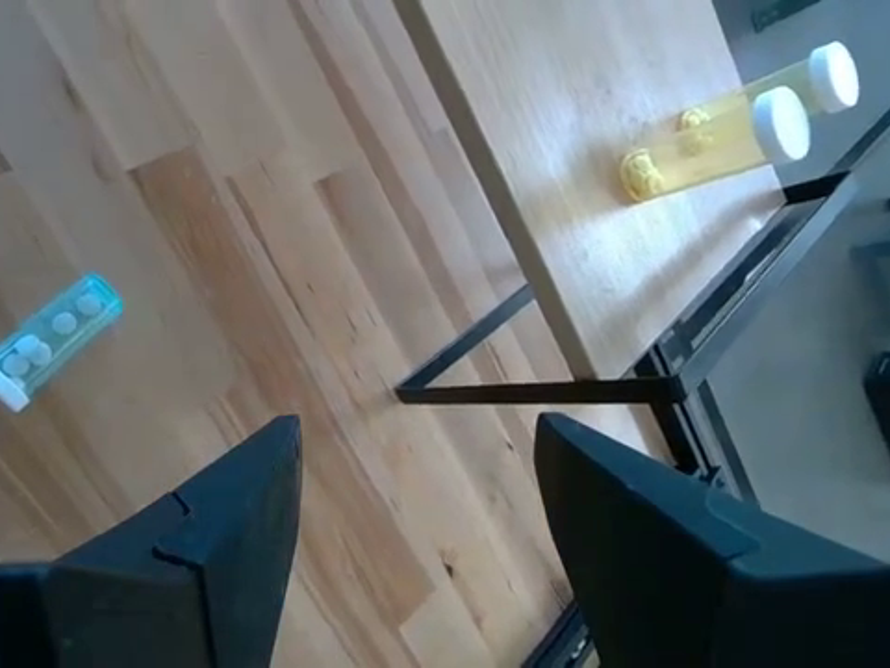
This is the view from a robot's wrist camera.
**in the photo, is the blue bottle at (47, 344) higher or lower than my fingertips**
higher

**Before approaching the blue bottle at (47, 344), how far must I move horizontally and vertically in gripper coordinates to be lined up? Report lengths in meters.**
0.153 m to the left and 0.040 m down

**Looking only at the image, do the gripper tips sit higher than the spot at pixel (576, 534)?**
yes

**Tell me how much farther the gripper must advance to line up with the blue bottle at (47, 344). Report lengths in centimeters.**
14.7 cm

